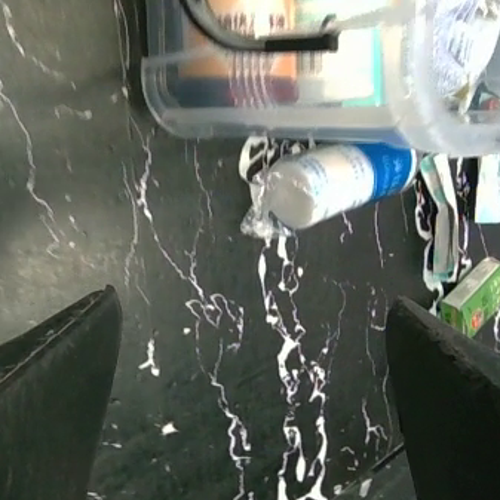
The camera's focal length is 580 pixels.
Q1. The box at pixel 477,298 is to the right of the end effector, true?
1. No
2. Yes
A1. 2.

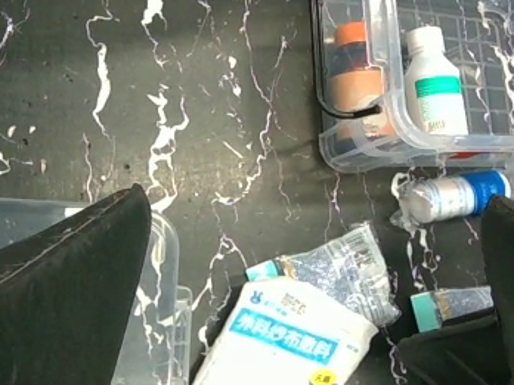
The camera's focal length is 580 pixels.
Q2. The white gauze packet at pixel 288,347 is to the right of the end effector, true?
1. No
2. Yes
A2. 1.

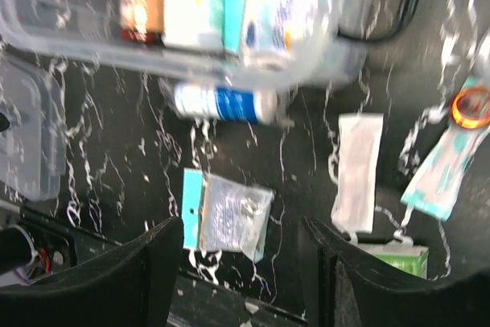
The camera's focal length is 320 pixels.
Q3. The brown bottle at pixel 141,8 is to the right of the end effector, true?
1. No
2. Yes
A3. 1.

